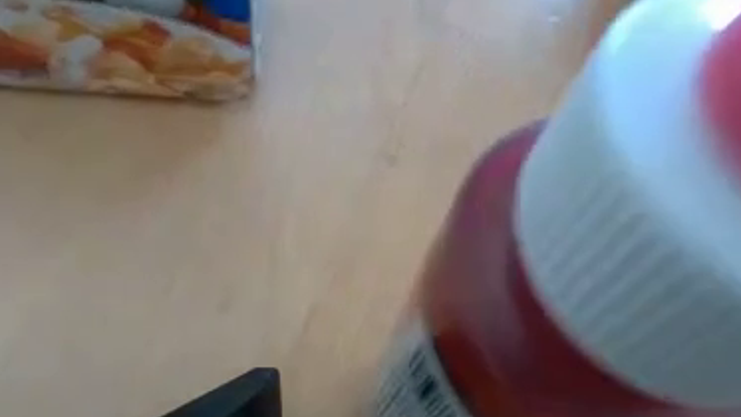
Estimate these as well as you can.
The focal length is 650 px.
> Suppose I mirror this picture across its vertical axis. Would the pink-capped bottle at (x=716, y=237) then appear on the left or right?
Left.
> Which way should the gripper drift, left or right, to steer clear of the blue cereal box at (x=40, y=4)?
Right.
> Suppose the pink-capped bottle at (x=716, y=237) moved straight down the image without any sideways drift. Would it end up in the right half of the frame?
Yes.
